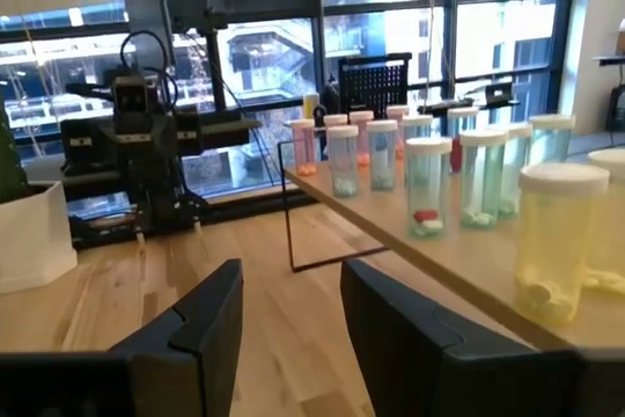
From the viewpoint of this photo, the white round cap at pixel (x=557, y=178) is 135 millimetres away.
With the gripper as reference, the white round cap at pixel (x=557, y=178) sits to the right.
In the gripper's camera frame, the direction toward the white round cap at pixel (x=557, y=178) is up.
